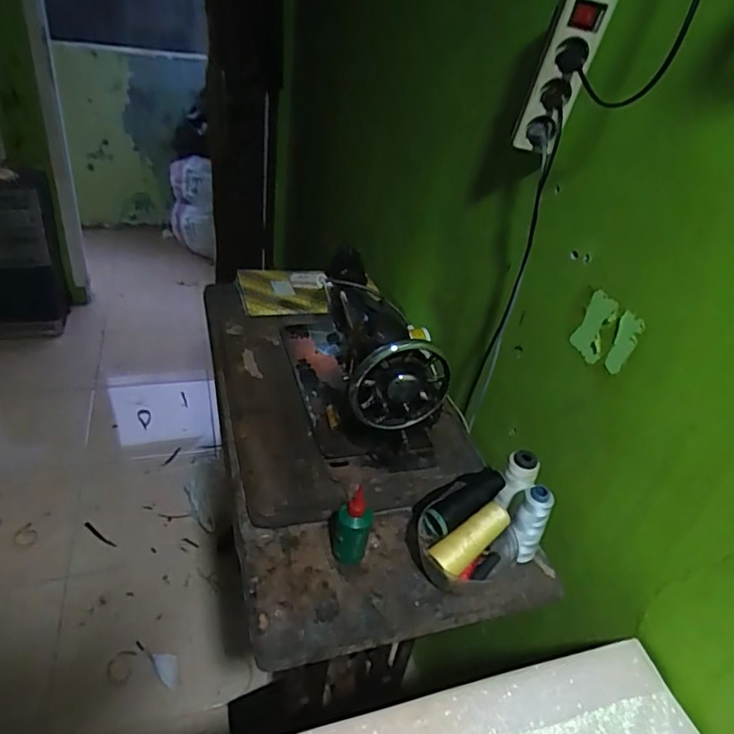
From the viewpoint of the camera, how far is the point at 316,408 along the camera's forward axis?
2.900ft

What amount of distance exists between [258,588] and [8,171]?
5.942 feet

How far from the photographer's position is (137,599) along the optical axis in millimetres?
1374

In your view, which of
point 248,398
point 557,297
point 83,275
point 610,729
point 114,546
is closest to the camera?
point 610,729

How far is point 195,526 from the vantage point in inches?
61.29

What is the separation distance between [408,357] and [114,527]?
1.209m

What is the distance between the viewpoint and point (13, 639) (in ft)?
4.094

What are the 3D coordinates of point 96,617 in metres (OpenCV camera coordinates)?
(-0.652, 0.602, 1.321)

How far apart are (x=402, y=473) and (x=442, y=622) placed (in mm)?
210

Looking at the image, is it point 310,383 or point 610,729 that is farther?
point 310,383

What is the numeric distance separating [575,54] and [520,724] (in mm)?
705

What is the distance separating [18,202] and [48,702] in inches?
58.61

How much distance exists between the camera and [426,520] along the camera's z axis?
679 mm

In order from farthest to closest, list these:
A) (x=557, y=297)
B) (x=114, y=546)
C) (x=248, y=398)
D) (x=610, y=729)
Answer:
(x=114, y=546) → (x=248, y=398) → (x=557, y=297) → (x=610, y=729)

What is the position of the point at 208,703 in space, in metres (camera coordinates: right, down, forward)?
(-0.347, 0.738, 1.203)

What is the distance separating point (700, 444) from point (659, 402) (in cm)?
6.4

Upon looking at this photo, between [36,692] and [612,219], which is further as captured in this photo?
[36,692]

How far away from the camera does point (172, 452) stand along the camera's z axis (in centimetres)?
177.3

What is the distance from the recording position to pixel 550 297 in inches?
29.58

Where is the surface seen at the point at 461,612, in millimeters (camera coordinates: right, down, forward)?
(114, 297, 663)

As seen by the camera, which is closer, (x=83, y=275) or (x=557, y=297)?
(x=557, y=297)

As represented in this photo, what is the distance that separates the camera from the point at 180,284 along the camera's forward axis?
2.748 meters

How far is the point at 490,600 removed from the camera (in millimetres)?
677
